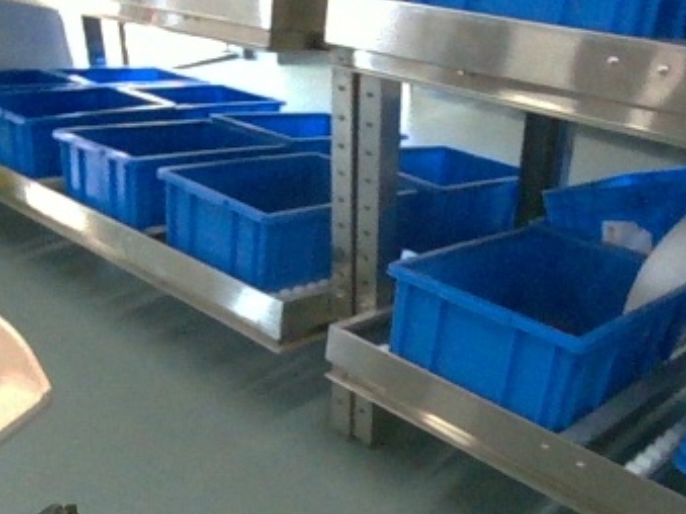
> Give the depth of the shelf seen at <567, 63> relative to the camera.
That's 0.97 m.
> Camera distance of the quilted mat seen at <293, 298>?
I don't see the quilted mat anywhere in the frame.
